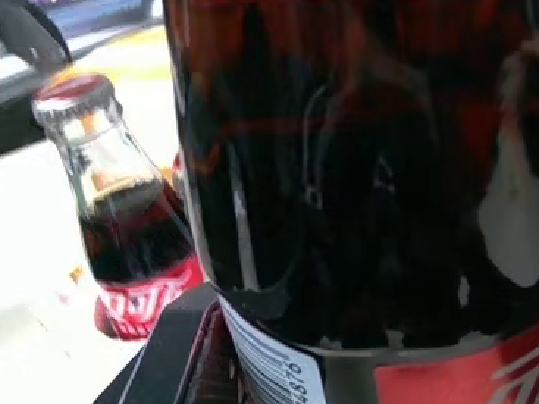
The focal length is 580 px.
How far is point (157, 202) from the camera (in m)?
0.22
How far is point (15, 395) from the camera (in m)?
0.36
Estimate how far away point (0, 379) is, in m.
0.37
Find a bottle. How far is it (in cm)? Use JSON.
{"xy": [131, 213], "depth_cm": 21.7}
